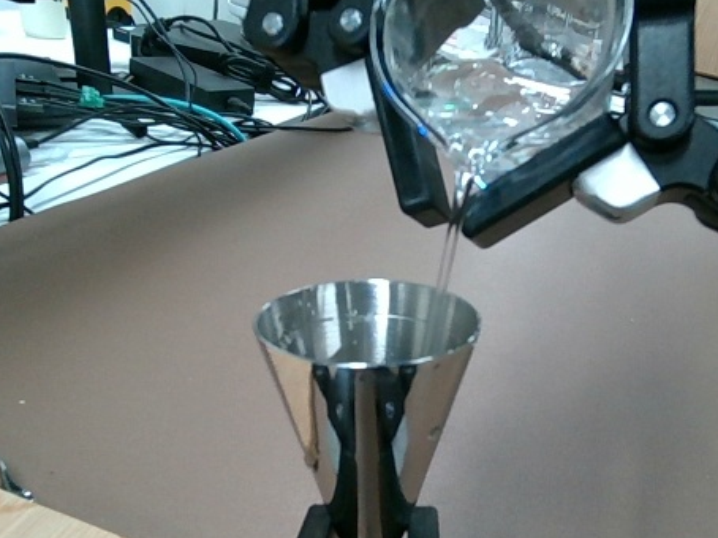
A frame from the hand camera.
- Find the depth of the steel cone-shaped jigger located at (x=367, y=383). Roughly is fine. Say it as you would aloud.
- ten centimetres
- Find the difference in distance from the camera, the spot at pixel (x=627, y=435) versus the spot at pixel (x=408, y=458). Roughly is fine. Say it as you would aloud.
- twenty-four centimetres
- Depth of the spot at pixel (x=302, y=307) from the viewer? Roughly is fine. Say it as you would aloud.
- fourteen centimetres
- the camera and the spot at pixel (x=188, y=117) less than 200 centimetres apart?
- yes
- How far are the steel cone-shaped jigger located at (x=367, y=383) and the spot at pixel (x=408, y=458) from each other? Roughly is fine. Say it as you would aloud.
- two centimetres
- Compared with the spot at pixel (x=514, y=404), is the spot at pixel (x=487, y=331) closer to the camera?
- no
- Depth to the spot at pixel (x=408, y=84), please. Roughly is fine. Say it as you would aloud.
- seventeen centimetres
